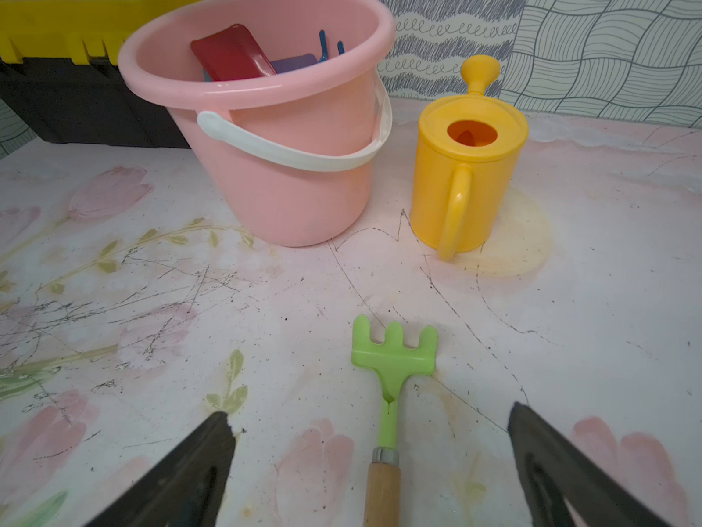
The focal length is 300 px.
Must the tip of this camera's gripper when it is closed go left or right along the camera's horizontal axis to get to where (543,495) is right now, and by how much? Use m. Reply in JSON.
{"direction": "right", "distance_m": 0.047}

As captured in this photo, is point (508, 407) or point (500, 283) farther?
point (500, 283)

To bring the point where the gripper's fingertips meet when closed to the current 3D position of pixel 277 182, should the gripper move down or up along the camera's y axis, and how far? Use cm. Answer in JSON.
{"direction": "up", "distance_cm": 11.3}

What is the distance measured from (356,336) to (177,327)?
0.591 ft

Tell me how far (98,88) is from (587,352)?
2.105ft

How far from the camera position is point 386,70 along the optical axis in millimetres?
537

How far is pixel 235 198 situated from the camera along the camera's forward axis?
11.36 inches

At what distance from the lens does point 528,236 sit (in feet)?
1.07

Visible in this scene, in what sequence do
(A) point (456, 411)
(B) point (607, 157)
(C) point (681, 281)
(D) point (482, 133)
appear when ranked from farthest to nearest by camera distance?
(B) point (607, 157)
(C) point (681, 281)
(D) point (482, 133)
(A) point (456, 411)

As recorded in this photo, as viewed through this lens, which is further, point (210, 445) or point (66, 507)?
point (66, 507)

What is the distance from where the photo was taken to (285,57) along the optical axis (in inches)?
13.52

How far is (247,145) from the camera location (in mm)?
194

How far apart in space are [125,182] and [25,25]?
0.597 ft

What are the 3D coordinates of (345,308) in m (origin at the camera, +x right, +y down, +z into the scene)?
(-0.005, 0.041, 0.296)

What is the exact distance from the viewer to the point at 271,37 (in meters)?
0.33

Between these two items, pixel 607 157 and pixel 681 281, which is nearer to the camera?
pixel 681 281

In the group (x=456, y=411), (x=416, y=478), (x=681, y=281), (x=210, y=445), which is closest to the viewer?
(x=210, y=445)

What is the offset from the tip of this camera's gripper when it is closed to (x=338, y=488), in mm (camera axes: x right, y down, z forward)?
(-14, 101, 118)

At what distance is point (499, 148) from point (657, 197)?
285 mm

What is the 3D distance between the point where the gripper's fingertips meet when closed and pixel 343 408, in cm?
16.0

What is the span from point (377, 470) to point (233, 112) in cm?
23.7

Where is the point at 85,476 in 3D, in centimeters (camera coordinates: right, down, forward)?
(-19.8, 14.9, 23.5)

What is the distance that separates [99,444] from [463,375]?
0.980 ft

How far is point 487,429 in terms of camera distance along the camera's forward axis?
22.5cm

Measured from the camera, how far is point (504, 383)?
0.793ft

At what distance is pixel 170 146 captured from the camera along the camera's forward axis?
18.97 inches

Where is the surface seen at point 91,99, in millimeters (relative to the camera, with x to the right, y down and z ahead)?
(-364, -215, 430)
